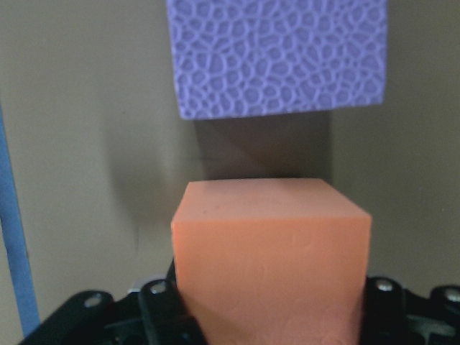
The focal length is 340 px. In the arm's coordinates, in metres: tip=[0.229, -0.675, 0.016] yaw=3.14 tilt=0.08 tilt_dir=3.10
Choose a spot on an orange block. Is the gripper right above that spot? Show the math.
Orange block: pixel (272, 251)
Spot straight below the gripper: (260, 253)
Error right in the image ≈ -0.002 m
Error up in the image ≈ 0.024 m
Image right, in the arm's axes = (cos(yaw), sin(yaw)) = (cos(3.14), sin(3.14)) = (-1.000, 0.002)
Image up, in the arm's axes = (-sin(yaw), cos(yaw)) = (-0.002, -1.000)
Move = error right × image right + error up × image up = -0.002 × (-1.000, 0.002) + 0.024 × (-0.002, -1.000) = (0.002, -0.024) m
Goal = tip + move = (0.229, -0.675) + (0.002, -0.024) = (0.231, -0.699) m
Distance to move = √(0.002² + (-0.024)²) = 0.024 m
Lined up (within 0.02 m)? 0.024 ≥ 0.02, so no
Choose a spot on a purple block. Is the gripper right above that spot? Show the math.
Purple block: pixel (251, 57)
Spot straight below the gripper: (260, 253)
Error right in the image ≈ -0.008 m
Error up in the image ≈ 0.082 m
Image right, in the arm's axes = (cos(yaw), sin(yaw)) = (cos(3.14), sin(3.14)) = (-1.000, 0.002)
Image up, in the arm's axes = (-sin(yaw), cos(yaw)) = (-0.002, -1.000)
Move = error right × image right + error up × image up = -0.008 × (-1.000, 0.002) + 0.082 × (-0.002, -1.000) = (0.008, -0.082) m
Goal = tip + move = (0.229, -0.675) + (0.008, -0.082) = (0.237, -0.757) m
Distance to move = √(0.008² + (-0.082)²) = 0.082 m
Lined up (within 0.02 m)? 0.082 ≥ 0.02, so no
